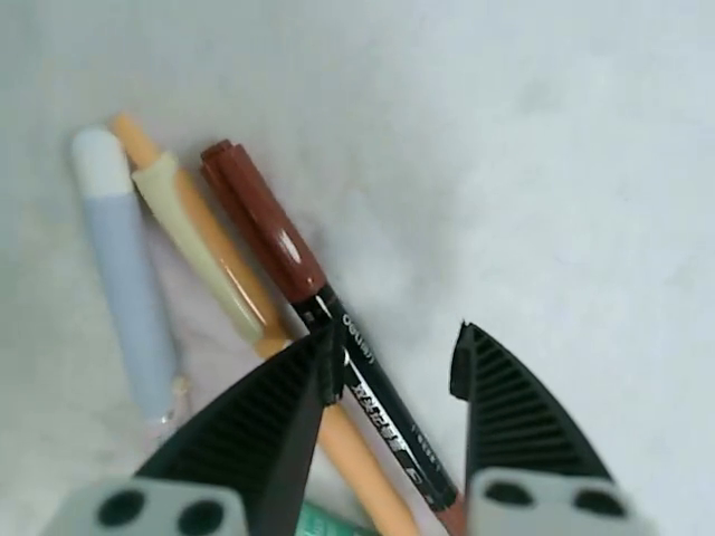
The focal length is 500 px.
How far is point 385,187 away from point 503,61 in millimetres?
45

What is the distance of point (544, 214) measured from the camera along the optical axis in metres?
0.145

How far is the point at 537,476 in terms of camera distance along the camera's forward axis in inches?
3.27

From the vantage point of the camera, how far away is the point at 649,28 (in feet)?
0.445

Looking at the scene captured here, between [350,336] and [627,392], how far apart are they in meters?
0.094

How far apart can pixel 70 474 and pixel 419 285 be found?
0.387 feet

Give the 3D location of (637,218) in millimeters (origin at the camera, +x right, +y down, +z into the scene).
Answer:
(79, -15, 148)

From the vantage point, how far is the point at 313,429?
0.115 m

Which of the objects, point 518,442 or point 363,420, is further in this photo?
point 363,420

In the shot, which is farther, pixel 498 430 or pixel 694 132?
pixel 694 132

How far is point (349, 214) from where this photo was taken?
0.140m

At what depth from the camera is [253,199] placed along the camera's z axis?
0.418 ft

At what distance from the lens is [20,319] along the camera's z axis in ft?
0.446

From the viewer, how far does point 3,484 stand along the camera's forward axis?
0.148m

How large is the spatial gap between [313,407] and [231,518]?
4.3 cm

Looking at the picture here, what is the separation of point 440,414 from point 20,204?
0.132 meters

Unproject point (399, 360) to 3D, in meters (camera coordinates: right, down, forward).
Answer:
(0.010, 0.028, 0.153)

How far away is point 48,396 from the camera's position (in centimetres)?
14.3

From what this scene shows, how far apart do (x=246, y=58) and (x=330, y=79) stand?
2.1cm

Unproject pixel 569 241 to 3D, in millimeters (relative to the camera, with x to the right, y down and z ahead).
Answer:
(59, -8, 148)
